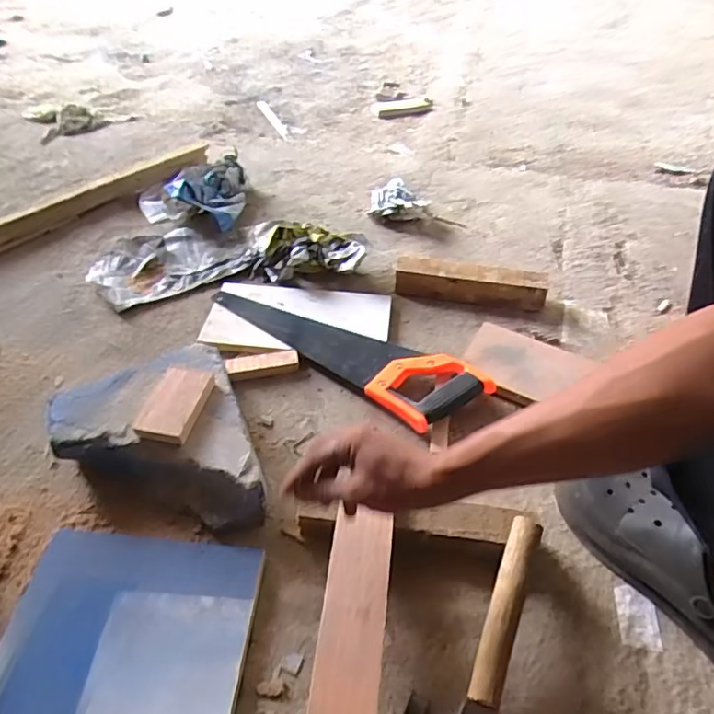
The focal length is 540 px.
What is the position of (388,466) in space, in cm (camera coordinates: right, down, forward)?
(2.6, 8.8, 43.8)

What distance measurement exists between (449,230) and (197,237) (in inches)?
18.14

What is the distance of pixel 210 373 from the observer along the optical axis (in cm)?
65.5

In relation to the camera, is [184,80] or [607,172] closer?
[607,172]

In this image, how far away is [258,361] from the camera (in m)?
0.755

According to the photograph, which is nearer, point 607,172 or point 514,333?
point 514,333

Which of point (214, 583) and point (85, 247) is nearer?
point (214, 583)

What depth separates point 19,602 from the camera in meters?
0.531

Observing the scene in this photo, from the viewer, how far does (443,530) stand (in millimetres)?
557

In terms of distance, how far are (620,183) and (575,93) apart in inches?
22.44

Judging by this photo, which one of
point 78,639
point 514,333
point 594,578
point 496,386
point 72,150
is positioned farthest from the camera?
point 72,150

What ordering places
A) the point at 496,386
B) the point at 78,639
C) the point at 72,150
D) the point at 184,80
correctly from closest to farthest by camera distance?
the point at 78,639 → the point at 496,386 → the point at 72,150 → the point at 184,80

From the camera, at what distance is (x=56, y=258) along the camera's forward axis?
0.936 metres

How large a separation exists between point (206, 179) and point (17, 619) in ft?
2.500

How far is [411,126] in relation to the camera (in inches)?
54.76

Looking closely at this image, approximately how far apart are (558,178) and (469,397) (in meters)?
0.719

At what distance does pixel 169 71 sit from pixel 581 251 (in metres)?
1.312

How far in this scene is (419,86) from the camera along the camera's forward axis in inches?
64.56

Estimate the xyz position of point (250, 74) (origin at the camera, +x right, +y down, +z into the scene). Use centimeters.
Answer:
(-31.1, -82.8, 159.4)

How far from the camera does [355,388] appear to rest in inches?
28.89

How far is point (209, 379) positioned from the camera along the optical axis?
0.641 m

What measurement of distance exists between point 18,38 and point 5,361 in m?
1.472

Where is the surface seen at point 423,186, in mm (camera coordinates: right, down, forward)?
(136, -348, 1110)
